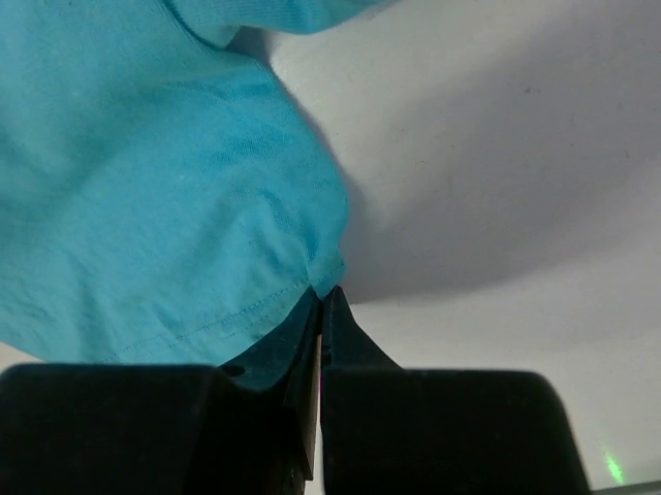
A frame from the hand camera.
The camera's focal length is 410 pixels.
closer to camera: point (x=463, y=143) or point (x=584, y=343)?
point (x=463, y=143)

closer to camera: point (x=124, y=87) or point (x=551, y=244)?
point (x=124, y=87)

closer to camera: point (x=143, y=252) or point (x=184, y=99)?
point (x=184, y=99)

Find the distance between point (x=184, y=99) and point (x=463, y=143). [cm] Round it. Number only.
8

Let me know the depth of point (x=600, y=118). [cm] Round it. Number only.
11

